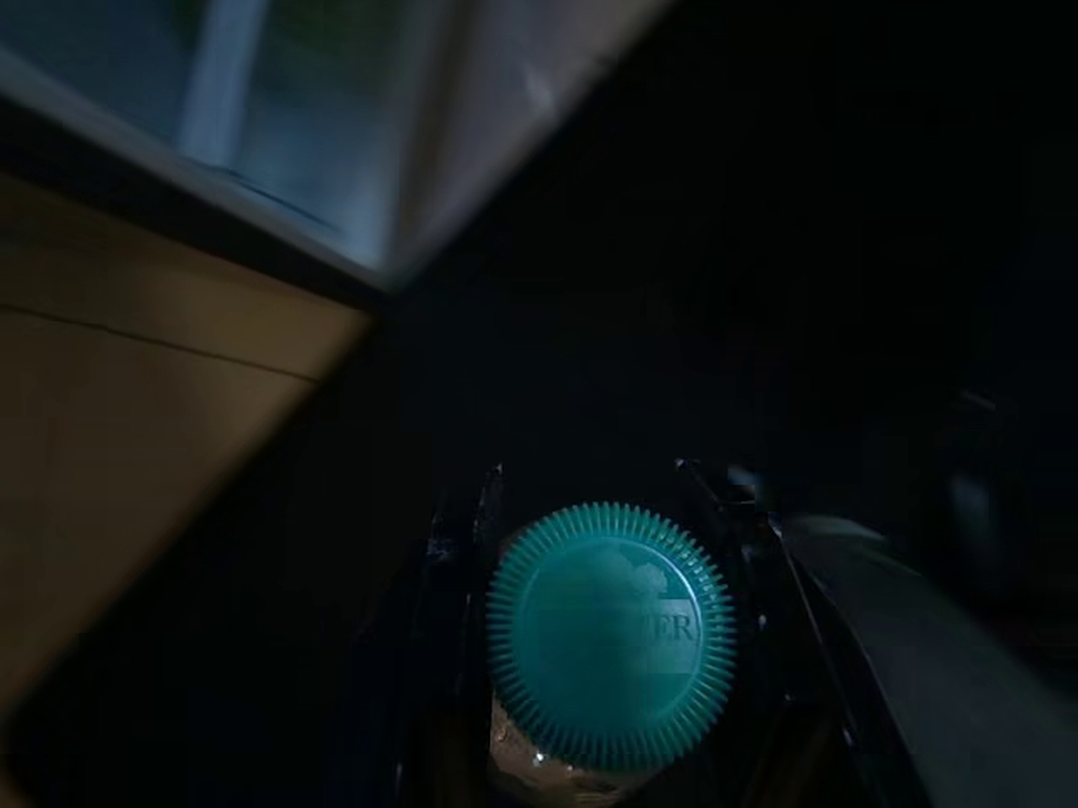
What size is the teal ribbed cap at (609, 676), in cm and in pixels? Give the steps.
Real size ≈ 2.9 cm
Edge pixels: (605, 771), (617, 504)
Size in pixels = √((617 − 605)² + (771 − 504)²) = 267 px
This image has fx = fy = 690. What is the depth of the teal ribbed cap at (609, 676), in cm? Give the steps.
Distance from the camera = focal length × real size / size in pixels = 690 × 2.9 / 267 = 7.5 cm
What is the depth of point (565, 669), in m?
0.074
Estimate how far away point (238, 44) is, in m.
0.374
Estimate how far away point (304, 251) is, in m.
0.455
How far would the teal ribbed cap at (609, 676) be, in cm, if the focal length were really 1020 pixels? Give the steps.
Distance from the camera = focal length × real size / size in pixels = 1020 × 2.9 / 267 = 11.1 cm
